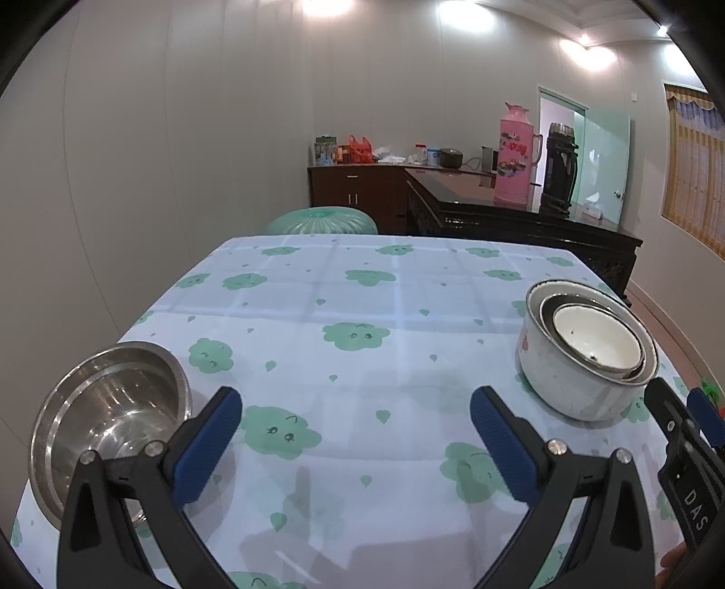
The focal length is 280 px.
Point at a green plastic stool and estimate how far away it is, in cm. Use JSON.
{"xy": [321, 221], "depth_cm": 112.1}
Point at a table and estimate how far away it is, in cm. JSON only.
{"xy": [363, 294], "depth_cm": 34.8}
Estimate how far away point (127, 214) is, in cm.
49.6
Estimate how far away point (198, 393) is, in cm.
21.9
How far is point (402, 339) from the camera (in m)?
0.280
